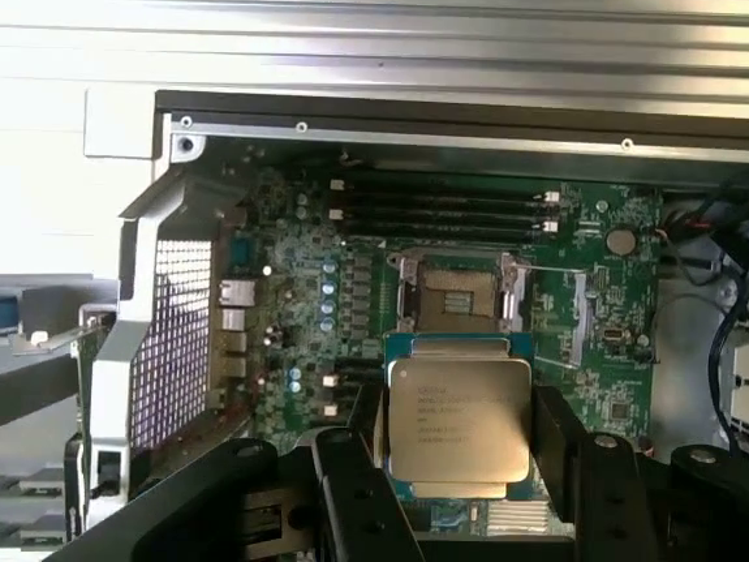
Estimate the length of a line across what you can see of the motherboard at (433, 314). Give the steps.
Real size ≈ 30.1 cm
Edges: (220, 304), (650, 325)
Size in pixels = √((650 - 220)² + (325 - 304)²) = 431 px
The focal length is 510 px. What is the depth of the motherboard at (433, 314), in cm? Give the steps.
Depth = focal length × real size / size in pixels = 510 × 30.1 / 431 = 35.6 cm
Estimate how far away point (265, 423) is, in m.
0.37
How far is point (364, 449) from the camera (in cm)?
9.9
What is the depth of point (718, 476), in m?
0.09
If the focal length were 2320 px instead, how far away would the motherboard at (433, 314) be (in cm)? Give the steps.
Depth = focal length × real size / size in pixels = 2320 × 30.1 / 431 = 162.0 cm
